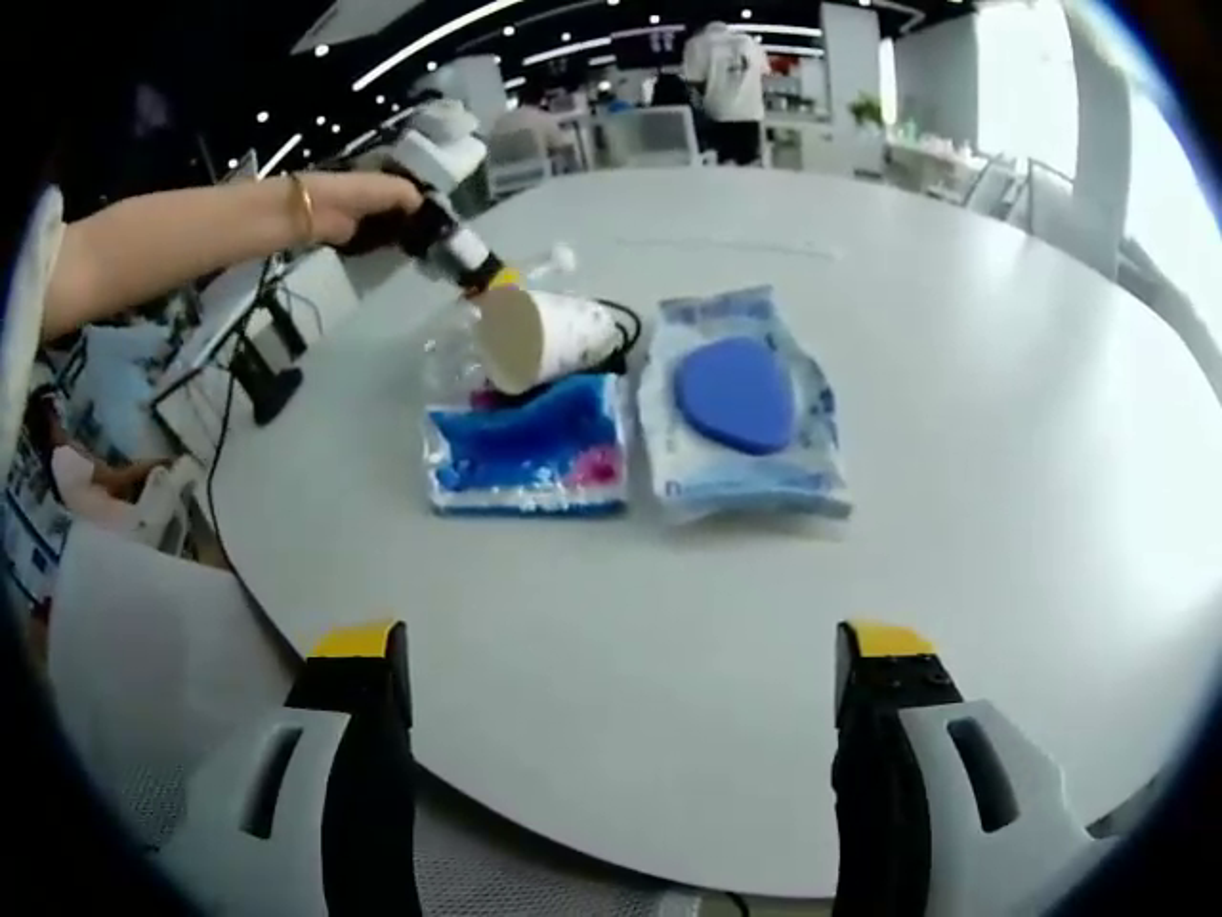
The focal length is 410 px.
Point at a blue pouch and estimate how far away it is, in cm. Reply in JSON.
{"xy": [529, 444], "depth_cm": 24.8}
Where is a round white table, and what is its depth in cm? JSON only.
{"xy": [955, 574], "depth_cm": 15.5}
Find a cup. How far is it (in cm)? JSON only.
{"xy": [545, 339], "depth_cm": 23.0}
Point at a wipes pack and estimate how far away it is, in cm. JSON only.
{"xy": [741, 411], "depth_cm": 24.1}
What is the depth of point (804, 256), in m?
0.401
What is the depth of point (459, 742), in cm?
14.7
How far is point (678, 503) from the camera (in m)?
0.191
